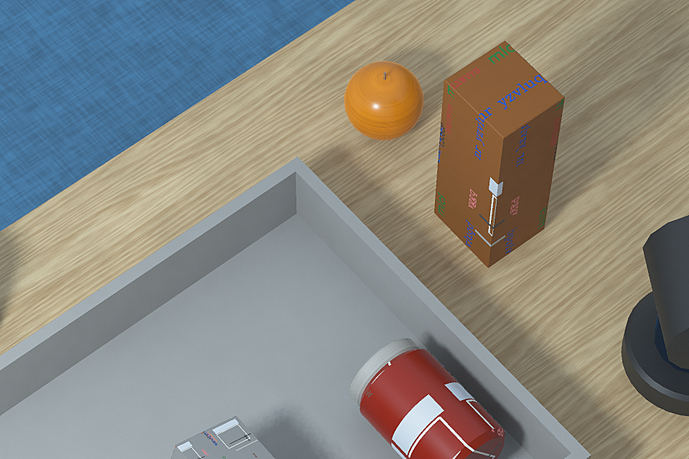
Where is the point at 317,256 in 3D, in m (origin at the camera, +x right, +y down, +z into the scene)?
(-0.025, 0.025, 2.030)

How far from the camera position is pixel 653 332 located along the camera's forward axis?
195.1 centimetres

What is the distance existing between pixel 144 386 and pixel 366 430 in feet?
0.676

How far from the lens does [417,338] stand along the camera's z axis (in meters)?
1.983

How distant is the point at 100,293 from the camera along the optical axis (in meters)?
1.923

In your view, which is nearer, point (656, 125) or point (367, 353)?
point (367, 353)

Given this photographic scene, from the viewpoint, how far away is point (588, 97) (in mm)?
2135

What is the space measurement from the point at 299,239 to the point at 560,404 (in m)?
0.296

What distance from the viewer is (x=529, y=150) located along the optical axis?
190.1cm

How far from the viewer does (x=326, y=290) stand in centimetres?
201.0

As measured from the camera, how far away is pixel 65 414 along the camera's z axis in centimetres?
193.9

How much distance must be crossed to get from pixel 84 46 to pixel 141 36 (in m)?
0.086

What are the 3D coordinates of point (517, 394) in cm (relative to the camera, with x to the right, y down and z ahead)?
(15.0, 14.3, 187.1)

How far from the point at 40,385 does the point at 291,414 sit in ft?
0.751

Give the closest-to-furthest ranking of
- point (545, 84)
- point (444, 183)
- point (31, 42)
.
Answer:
point (545, 84)
point (444, 183)
point (31, 42)

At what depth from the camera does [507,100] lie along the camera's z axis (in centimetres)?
186.8

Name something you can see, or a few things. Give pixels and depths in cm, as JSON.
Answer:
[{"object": "jar", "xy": [423, 407], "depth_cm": 185.5}]
